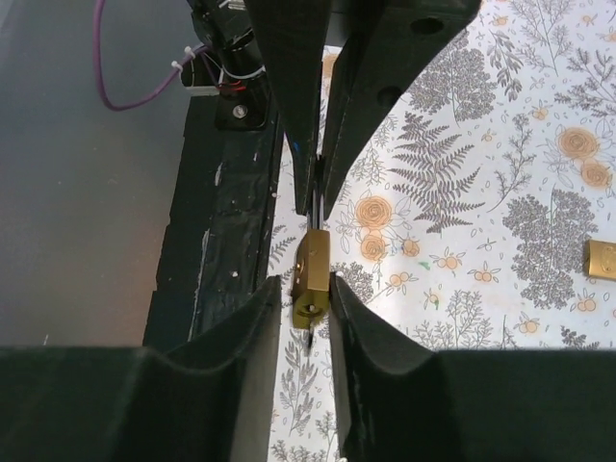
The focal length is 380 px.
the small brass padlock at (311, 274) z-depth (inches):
5
